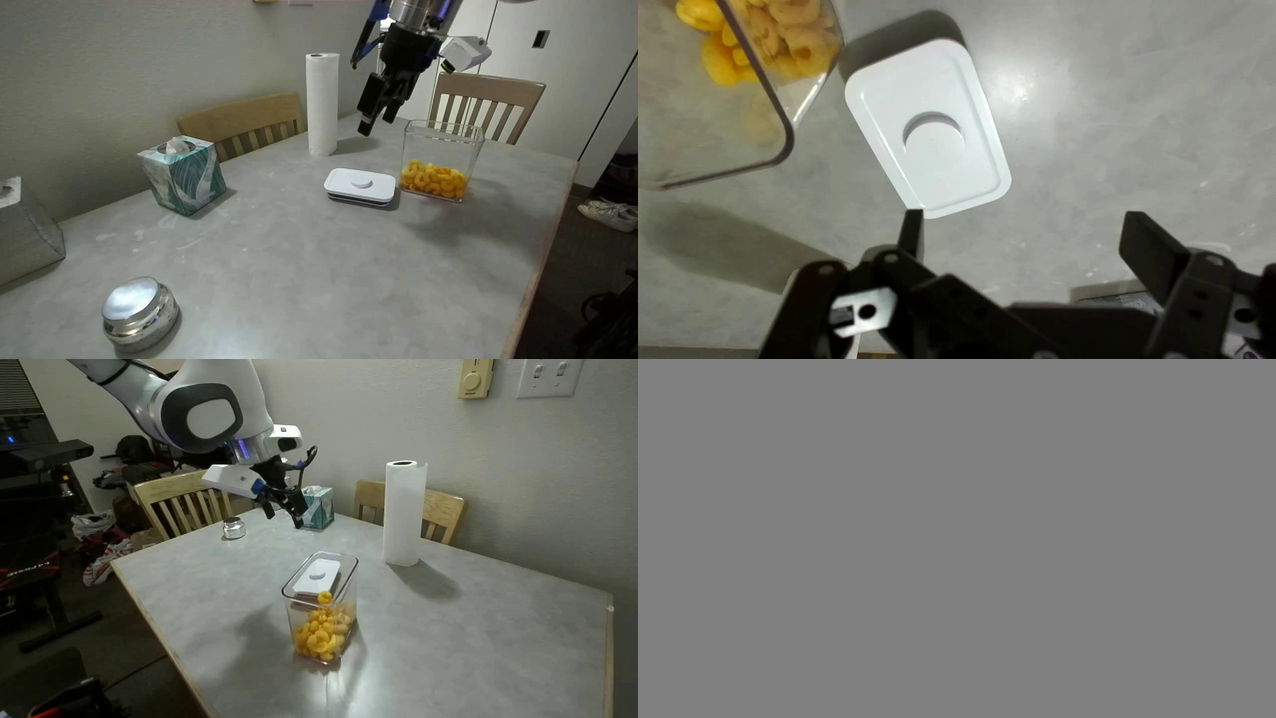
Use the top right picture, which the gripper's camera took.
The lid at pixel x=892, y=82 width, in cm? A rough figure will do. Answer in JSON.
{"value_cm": 10}

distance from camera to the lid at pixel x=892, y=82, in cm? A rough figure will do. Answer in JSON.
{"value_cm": 28}

